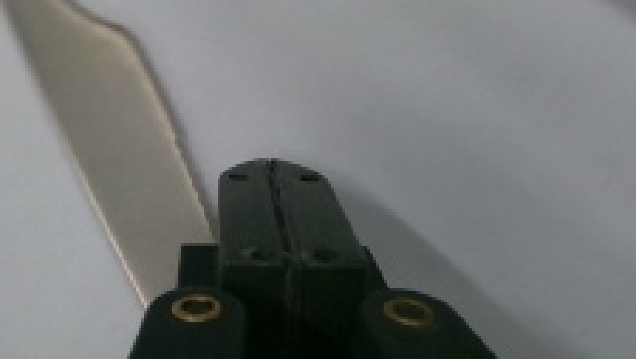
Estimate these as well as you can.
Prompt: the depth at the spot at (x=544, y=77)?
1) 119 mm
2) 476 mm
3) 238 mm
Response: 1

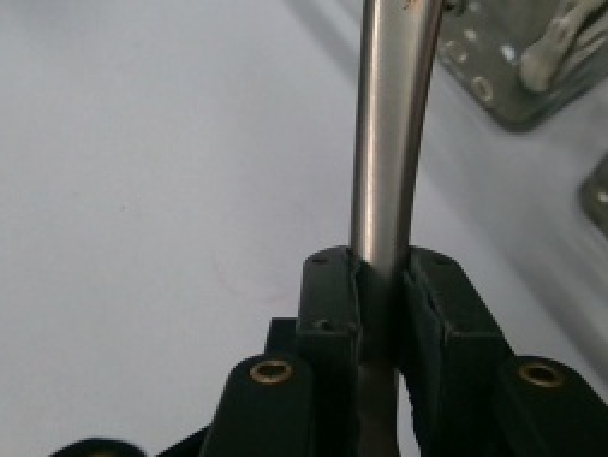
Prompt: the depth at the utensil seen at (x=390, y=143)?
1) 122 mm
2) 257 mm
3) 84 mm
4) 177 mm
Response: 3

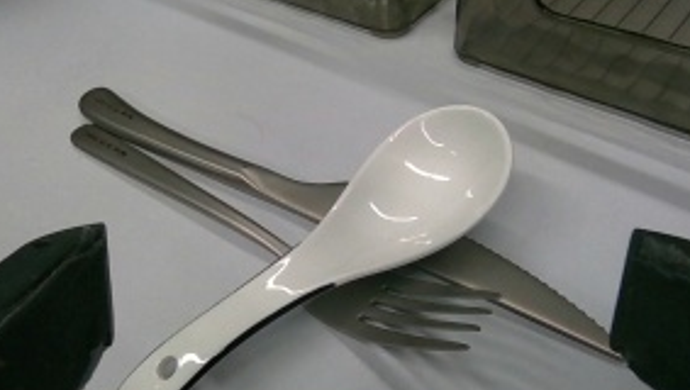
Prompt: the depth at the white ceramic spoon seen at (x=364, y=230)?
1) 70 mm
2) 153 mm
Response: 2

